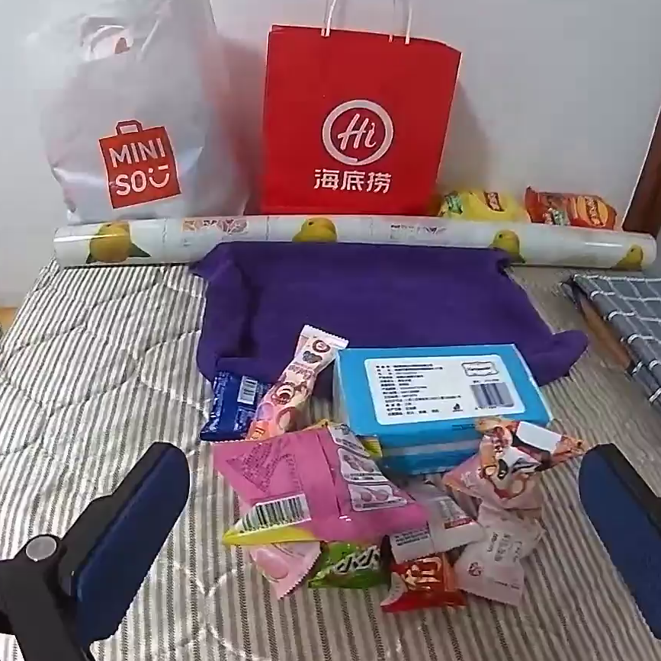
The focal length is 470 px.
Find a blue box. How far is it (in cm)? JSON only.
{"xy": [420, 402], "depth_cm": 33.2}
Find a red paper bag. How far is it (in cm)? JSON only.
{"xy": [356, 109], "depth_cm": 51.1}
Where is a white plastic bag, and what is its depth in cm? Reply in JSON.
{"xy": [136, 140], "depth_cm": 44.9}
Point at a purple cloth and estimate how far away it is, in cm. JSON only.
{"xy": [373, 295], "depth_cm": 52.9}
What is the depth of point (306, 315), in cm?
48.3
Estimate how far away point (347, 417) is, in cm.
31.7
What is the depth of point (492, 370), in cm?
36.6
